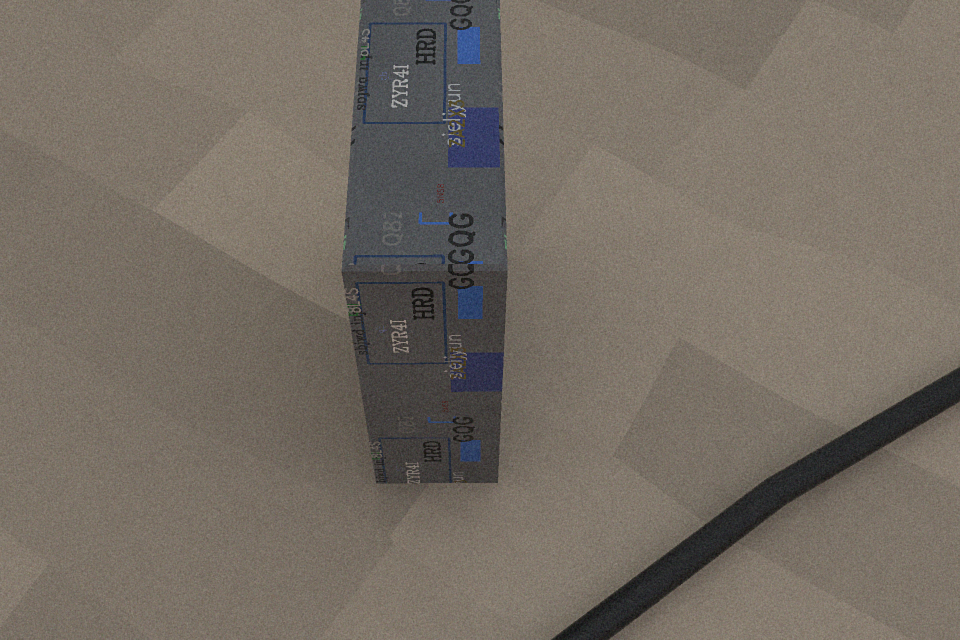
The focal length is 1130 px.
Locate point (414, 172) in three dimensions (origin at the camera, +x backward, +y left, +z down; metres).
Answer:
(-0.192, 0.011, -0.025)

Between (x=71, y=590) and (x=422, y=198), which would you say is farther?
(x=71, y=590)

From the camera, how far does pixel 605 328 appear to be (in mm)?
271

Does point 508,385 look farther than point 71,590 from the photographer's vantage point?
Yes

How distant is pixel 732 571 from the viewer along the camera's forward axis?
0.781ft

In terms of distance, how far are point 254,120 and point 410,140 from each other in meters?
0.124

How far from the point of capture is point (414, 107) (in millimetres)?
201

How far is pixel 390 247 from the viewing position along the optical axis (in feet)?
0.602

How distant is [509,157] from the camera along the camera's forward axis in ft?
0.989

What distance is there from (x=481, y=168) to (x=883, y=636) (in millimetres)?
128

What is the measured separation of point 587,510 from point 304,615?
0.064 m

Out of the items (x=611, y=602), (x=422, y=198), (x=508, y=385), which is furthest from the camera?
(x=508, y=385)

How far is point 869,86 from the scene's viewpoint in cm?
31.7

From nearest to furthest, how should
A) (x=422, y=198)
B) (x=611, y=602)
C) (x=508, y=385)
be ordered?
(x=422, y=198)
(x=611, y=602)
(x=508, y=385)

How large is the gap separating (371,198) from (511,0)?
6.56 inches

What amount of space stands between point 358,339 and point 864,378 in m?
0.130

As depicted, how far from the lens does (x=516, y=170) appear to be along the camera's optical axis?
29.9cm

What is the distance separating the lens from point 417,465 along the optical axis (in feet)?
0.789

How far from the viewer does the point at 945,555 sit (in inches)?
9.46

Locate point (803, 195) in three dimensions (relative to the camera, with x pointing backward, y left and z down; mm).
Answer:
(-295, -84, -32)

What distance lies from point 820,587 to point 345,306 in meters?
0.126

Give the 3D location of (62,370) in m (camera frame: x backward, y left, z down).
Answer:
(-0.264, 0.098, 0.012)

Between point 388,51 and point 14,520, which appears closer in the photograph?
point 388,51
